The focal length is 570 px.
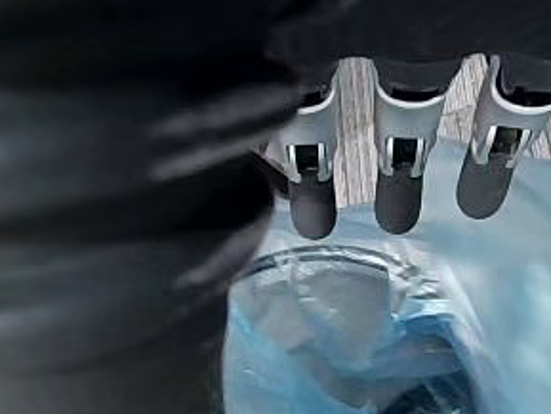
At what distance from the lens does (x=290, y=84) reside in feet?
0.21

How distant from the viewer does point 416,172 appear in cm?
15.9

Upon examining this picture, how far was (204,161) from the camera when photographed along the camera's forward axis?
0.190ft

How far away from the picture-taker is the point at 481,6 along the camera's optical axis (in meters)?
0.07

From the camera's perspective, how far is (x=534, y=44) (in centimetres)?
7.9

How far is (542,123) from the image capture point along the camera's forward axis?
0.418ft

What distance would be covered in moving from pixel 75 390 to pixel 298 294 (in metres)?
0.23

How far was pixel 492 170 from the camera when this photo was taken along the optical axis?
0.15 meters

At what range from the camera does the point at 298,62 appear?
72 mm

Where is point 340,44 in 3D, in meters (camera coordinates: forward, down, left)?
(0.075, -0.021, -0.008)

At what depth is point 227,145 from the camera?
0.06m

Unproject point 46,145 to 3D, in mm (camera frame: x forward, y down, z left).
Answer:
(49, -5, 18)

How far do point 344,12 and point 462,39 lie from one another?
19mm

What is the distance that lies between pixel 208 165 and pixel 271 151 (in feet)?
0.28

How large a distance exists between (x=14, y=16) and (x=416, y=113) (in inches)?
4.13

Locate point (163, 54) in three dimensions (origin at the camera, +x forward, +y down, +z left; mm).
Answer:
(51, -13, 9)
